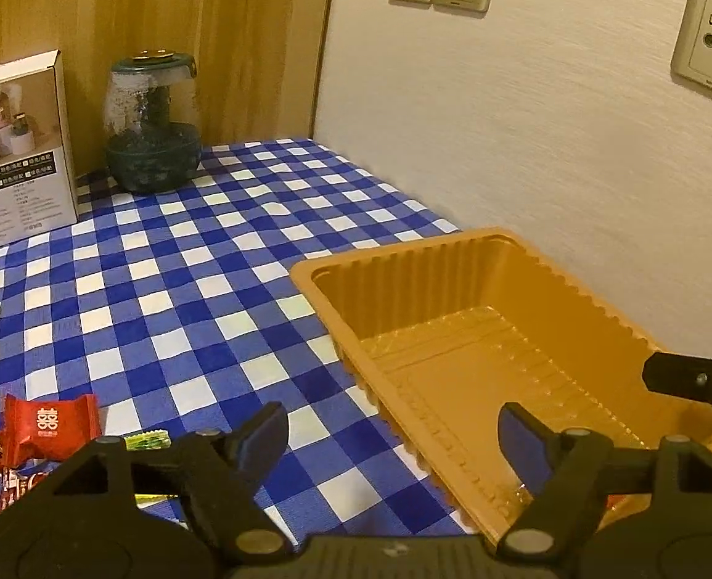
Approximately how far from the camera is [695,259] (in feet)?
1.009

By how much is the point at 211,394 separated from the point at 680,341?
0.385 meters

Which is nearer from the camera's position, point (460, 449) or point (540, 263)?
point (460, 449)

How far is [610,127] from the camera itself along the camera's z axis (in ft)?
1.126

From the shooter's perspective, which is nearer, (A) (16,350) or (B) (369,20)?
(A) (16,350)

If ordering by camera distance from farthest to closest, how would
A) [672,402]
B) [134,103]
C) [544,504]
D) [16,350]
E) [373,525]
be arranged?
[134,103] > [16,350] > [672,402] > [373,525] > [544,504]

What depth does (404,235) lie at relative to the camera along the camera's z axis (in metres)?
0.496

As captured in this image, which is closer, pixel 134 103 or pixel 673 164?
pixel 673 164

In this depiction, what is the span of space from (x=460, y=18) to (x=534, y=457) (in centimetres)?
48.5

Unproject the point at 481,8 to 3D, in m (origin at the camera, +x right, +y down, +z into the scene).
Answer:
(0.126, -0.299, 0.410)

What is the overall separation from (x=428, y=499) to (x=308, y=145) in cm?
58.7

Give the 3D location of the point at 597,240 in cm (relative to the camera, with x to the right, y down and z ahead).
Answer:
(22.3, -4.6, 38.5)

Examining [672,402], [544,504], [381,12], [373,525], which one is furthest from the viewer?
[381,12]

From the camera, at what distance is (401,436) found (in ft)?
0.906

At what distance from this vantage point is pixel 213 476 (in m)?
0.080

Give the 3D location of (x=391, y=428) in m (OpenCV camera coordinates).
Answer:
(0.022, 0.089, 0.284)

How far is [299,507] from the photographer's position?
233mm

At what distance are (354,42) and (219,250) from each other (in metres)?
0.375

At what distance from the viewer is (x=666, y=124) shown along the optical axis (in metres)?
0.299

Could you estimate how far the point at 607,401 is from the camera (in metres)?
0.308

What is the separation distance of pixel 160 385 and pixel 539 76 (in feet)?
1.386

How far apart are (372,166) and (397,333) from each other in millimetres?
340

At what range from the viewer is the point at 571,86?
1.189ft
